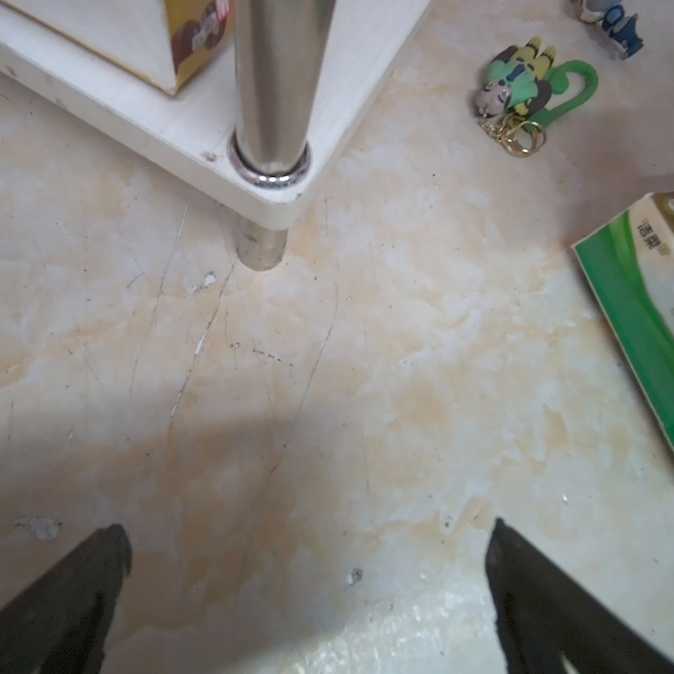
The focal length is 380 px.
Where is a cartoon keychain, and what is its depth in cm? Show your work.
Pixel: (518, 90)
Endpoints: (495, 56), (558, 118)
Size in the image = √((558 - 495)² + (118 - 56)²) = 88 px
Real size ≈ 6.0 cm
Distance = focal length × real size / size in the image = 380 × 6.0 / 88 = 25.9 cm
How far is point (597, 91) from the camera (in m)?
0.292
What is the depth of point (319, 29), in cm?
9.6
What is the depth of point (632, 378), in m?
0.213
